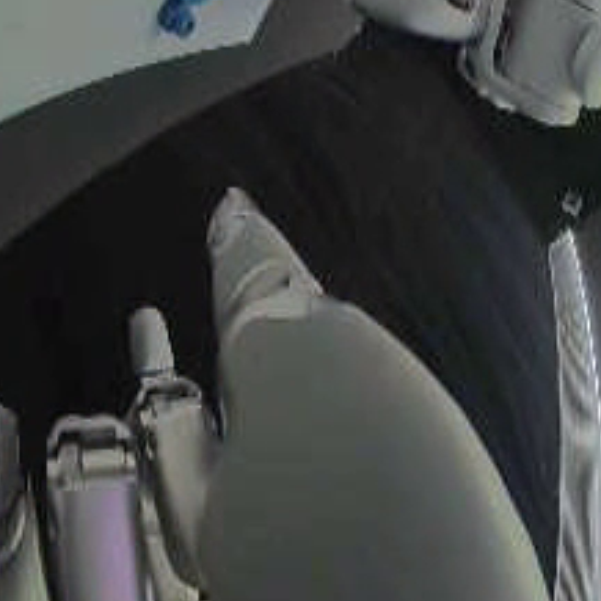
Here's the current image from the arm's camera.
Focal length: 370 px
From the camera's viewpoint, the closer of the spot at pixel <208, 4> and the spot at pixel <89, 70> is the spot at pixel <89, 70>.
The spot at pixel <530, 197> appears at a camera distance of 2.38 m.
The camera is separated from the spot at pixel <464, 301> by 1.34 m.
